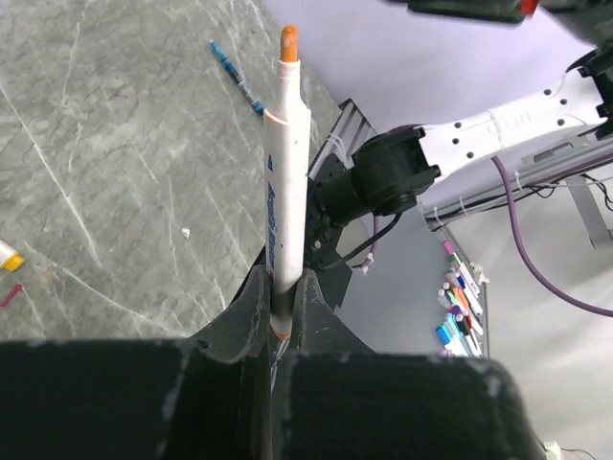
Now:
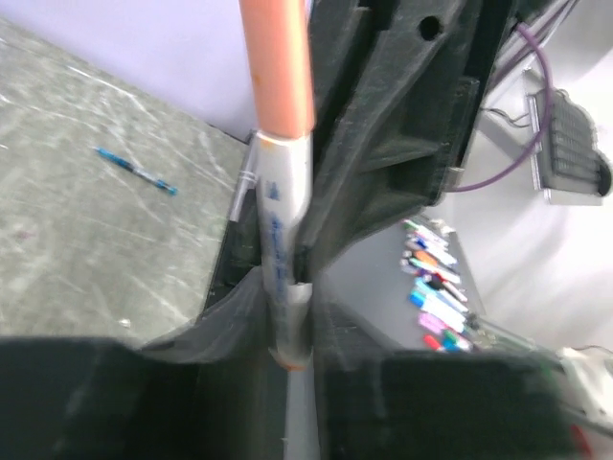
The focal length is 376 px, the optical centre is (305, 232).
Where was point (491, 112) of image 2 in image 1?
[594, 183]
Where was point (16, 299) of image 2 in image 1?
[92, 158]
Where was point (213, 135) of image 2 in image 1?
[315, 85]
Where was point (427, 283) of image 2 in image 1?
[457, 322]
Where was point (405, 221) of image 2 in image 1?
[452, 253]
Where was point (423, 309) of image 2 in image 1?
[446, 346]
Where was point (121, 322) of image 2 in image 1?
[182, 230]
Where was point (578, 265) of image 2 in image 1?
[581, 366]
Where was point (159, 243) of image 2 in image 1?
[239, 167]
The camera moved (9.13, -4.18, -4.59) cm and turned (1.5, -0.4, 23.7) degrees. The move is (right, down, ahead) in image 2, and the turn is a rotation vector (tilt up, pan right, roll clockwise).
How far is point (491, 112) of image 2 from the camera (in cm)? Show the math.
Same point in image 1: (594, 183)
Lens distortion: small
With the camera's turn undone = (594, 183) rotated by (-1.5, 0.4, -23.7) degrees = (554, 80)
Shift in x = 554 - 491 = 63 px
Pixels from centre = 554 - 305 = 249 px
Depth = (focal length * move right - pixels from centre * move ahead) / shift = (376 * 9.13 - 249 * (-4.59)) / 63 = (3432.88 - (-1142.91)) / 63 = 4575.79 / 63 = 72.6 cm
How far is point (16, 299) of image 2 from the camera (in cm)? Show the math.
Same point in image 1: (92, 158)
Lens distortion: small
With the camera's turn undone = (92, 158) rotated by (-1.5, 0.4, -23.7) degrees = (86, 259)
Shift in x = 86 - 16 = 70 px
Pixels from centre = 86 - 305 = -219 px
Depth = (focal length * move right - pixels from centre * move ahead) / shift = (376 * 9.13 - (-219) * (-4.59)) / 70 = (3432.88 - 1005.21) / 70 = 2427.67 / 70 = 34.7 cm
